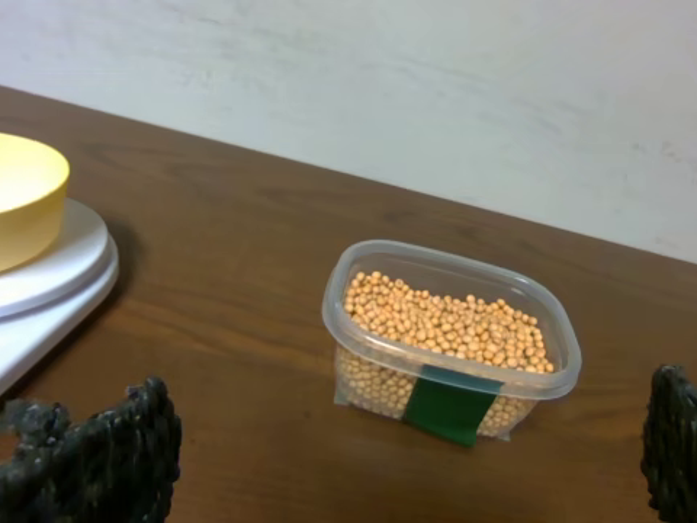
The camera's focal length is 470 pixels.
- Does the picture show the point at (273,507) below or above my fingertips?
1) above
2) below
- 2
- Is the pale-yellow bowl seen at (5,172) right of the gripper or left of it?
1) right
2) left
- 2
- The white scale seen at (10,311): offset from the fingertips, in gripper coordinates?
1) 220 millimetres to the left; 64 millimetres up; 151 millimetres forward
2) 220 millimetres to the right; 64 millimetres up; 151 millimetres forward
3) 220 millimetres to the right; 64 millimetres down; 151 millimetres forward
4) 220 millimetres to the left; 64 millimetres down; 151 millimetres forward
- 4
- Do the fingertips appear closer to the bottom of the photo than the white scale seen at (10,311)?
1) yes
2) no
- 1
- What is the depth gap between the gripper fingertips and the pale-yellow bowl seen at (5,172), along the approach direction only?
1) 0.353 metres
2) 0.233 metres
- 2
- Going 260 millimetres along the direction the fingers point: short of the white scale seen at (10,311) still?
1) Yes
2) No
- 2
